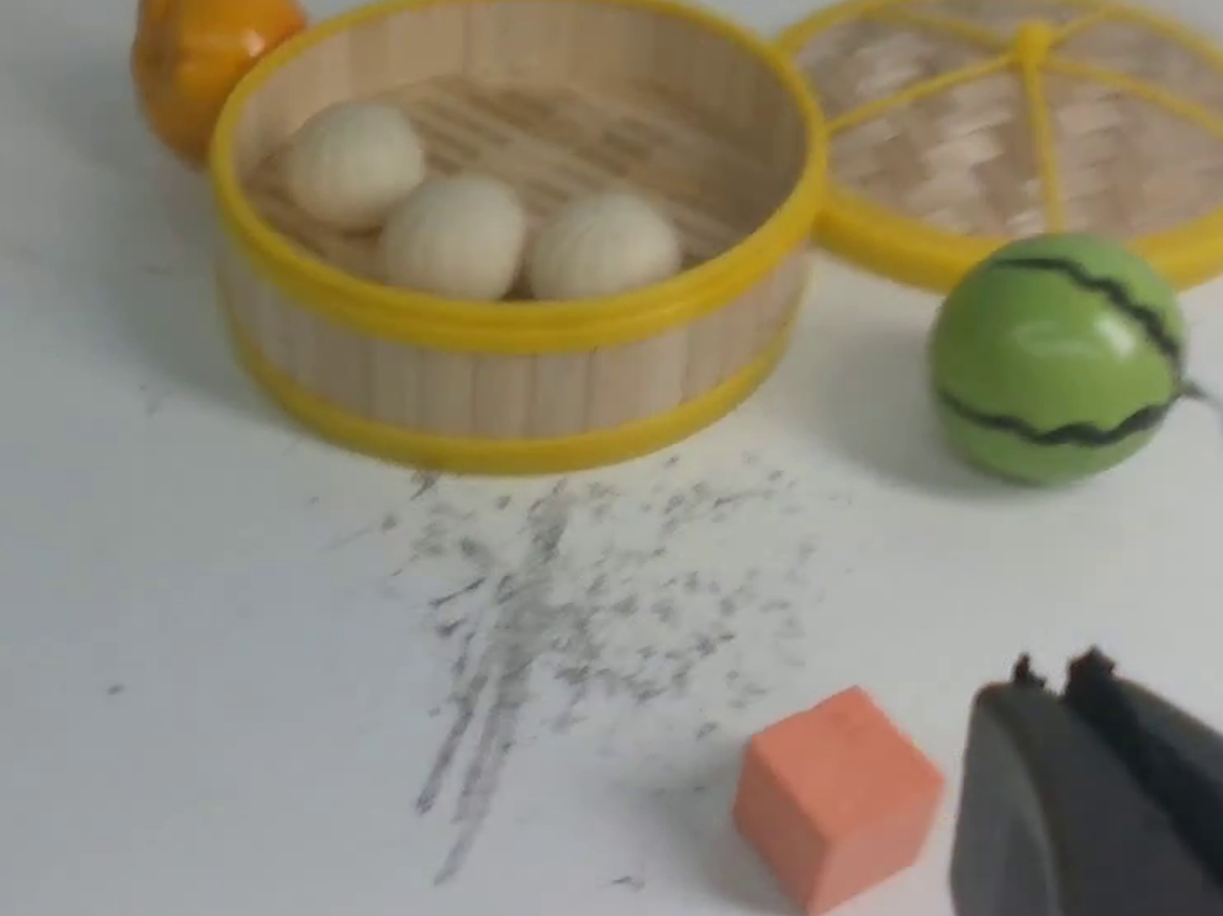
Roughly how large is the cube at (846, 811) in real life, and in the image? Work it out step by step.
Physical size ≈ 4.8 cm
Endpoints: (778, 721), (894, 874)
Apparent size = √((894 − 778)² + (874 − 721)²) = 192 px
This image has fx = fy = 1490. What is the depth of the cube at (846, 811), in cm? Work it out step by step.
Depth = focal length × physical size / apparent size = 1490 × 4.8 / 192 = 37.2 cm
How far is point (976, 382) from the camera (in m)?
0.45
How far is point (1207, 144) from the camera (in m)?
0.58
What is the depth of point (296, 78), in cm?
59.2
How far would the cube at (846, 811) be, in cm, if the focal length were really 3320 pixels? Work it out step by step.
Depth = focal length × physical size / apparent size = 3320 × 4.8 / 192 = 83.0 cm
